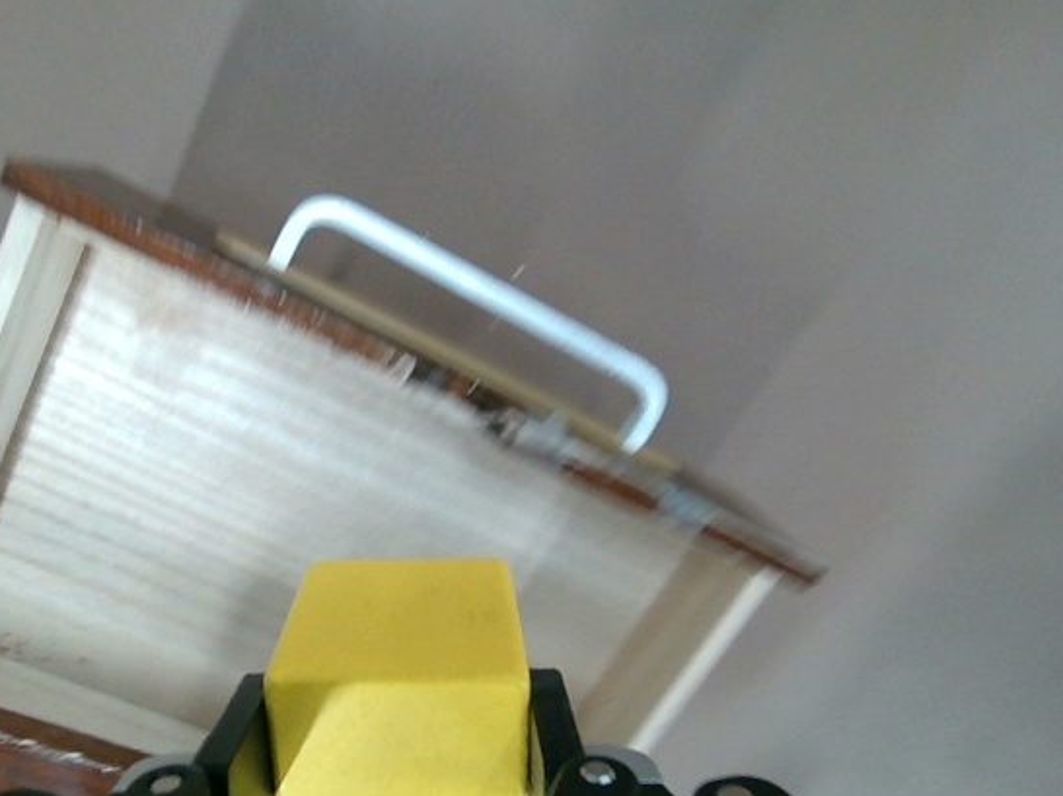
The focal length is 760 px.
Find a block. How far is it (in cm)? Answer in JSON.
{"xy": [396, 684], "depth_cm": 13.6}
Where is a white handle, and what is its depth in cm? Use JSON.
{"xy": [326, 211], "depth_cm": 26.9}
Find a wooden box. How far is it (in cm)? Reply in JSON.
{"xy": [180, 425], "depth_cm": 31.9}
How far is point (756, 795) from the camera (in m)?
0.105
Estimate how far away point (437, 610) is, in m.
0.160
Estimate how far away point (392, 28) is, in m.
0.369
